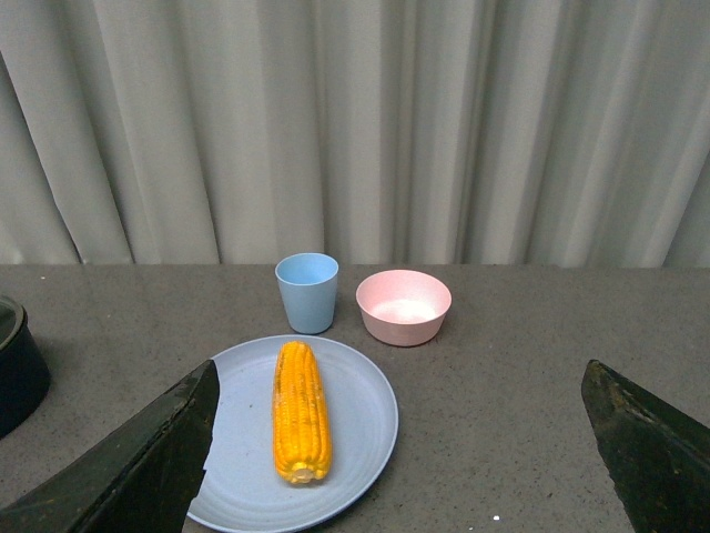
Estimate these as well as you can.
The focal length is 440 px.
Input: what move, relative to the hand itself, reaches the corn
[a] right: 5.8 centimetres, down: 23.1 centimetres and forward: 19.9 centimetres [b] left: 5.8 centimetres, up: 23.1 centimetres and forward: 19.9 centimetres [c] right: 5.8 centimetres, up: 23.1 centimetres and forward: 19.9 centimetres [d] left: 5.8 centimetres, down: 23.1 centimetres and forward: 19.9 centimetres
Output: d
